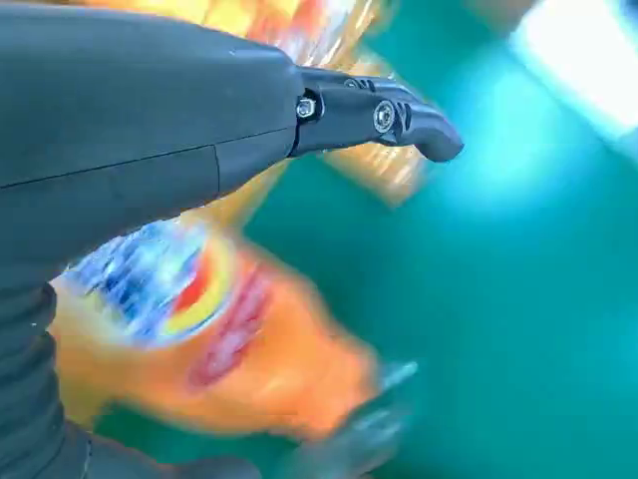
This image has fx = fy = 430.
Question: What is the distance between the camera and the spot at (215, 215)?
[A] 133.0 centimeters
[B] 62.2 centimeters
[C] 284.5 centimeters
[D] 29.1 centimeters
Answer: D

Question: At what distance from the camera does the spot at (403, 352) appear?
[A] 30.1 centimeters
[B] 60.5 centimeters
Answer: A

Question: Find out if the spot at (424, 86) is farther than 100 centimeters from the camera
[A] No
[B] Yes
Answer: A

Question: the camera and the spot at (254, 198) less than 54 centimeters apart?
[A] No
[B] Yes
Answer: B

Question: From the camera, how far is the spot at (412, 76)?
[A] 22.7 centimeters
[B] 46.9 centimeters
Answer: B

